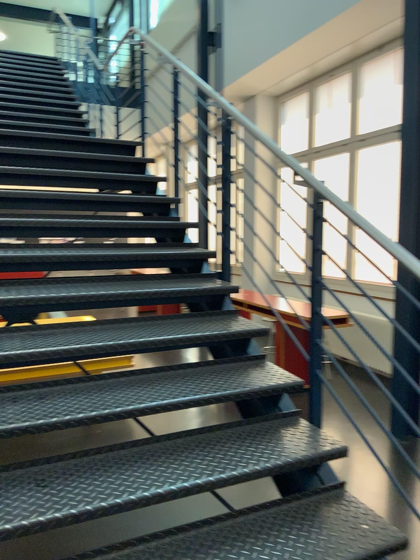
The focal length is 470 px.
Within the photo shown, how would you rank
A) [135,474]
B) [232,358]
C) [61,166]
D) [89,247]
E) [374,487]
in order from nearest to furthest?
[135,474] → [232,358] → [89,247] → [374,487] → [61,166]

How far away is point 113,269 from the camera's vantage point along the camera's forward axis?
2463 mm

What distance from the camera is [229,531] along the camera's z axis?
4.98 feet

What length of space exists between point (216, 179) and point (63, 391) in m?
1.72

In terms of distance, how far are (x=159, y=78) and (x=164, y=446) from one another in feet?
10.6

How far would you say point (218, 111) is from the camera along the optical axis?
2959 millimetres

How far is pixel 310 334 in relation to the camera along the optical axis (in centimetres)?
202

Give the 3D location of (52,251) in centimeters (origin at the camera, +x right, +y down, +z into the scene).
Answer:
(-84, -12, 251)

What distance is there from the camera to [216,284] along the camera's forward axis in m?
2.47

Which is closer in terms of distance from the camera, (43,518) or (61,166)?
(43,518)

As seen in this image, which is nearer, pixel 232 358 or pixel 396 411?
pixel 232 358

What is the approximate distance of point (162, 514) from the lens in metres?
2.67

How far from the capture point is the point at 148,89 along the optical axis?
4125mm

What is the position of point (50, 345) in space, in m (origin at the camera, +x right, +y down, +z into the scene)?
(-0.66, 0.30, 1.94)

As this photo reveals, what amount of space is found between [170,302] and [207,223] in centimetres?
81

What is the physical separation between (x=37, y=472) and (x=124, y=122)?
3487 millimetres

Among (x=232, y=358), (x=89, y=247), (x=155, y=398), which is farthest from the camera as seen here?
(x=89, y=247)

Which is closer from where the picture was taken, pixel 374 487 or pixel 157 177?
pixel 374 487

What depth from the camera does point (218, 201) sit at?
294 centimetres

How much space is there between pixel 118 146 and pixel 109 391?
9.28ft

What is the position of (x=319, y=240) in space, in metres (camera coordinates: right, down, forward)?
(0.47, -0.14, 1.98)

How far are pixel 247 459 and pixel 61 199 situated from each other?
86.9 inches

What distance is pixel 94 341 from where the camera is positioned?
2.02 m
